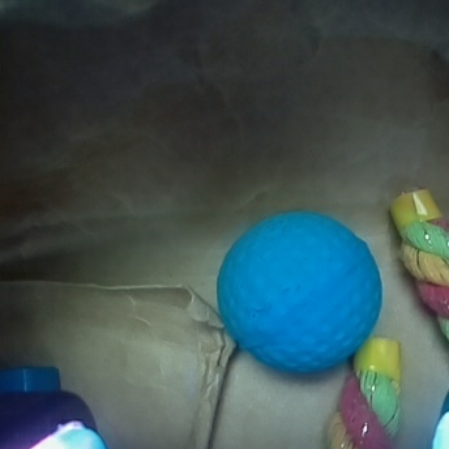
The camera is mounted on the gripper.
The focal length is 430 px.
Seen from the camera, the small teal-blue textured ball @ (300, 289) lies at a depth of 9.3 cm.
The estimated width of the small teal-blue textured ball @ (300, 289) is 3.8 cm.
